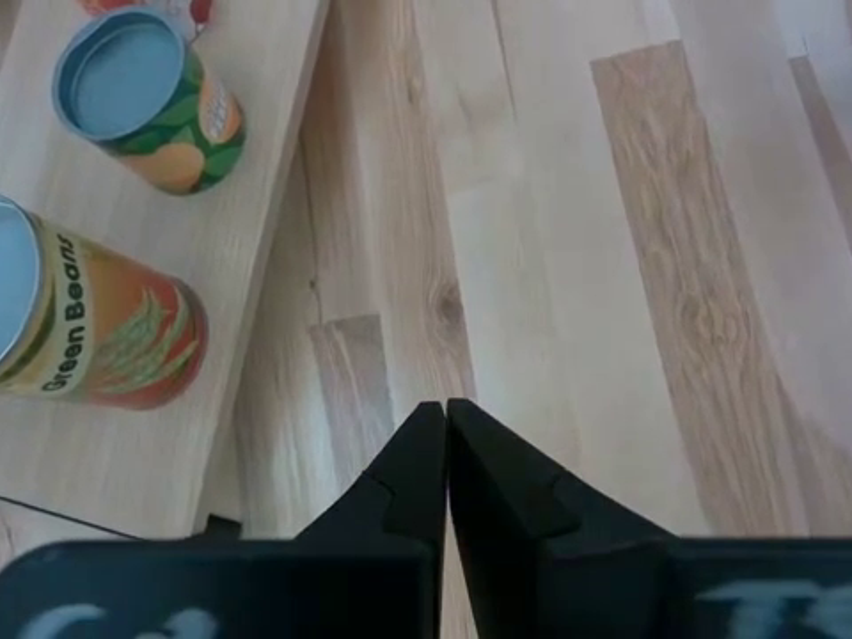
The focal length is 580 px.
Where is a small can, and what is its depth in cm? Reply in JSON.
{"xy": [22, 313], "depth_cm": 17.9}
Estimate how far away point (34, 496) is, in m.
0.276
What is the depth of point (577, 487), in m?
0.070
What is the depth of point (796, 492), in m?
0.245
